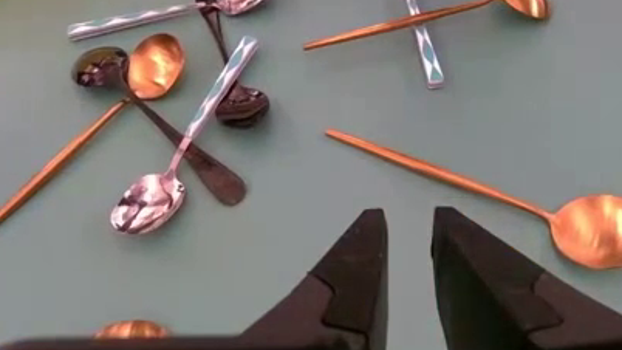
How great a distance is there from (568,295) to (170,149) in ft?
1.059

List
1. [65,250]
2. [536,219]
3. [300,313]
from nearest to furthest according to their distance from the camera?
[300,313]
[536,219]
[65,250]

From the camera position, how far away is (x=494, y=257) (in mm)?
78

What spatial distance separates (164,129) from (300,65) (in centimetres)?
11.1

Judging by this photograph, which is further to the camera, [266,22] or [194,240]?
[266,22]

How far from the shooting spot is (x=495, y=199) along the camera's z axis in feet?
0.996

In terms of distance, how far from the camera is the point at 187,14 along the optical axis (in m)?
0.431

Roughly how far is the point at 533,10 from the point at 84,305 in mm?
372

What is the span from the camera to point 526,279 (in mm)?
70

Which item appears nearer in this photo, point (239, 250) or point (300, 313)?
point (300, 313)

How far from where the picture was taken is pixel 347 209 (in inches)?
12.43

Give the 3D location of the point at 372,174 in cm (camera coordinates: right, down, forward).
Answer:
(4.0, -0.1, 32.7)

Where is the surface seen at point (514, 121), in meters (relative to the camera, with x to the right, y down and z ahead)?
(0.140, -0.037, 0.334)

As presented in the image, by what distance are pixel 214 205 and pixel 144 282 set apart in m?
0.062

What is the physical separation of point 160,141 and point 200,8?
137 mm

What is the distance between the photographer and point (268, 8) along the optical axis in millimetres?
425

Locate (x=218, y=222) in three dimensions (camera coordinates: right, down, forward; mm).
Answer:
(-58, 29, 323)

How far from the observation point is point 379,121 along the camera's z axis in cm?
34.8

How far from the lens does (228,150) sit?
13.83 inches

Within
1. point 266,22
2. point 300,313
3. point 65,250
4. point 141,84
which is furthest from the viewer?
point 266,22

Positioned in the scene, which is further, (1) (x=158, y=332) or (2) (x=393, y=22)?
(2) (x=393, y=22)

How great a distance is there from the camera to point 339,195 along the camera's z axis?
0.321 meters

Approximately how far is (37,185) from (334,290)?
33.9 cm
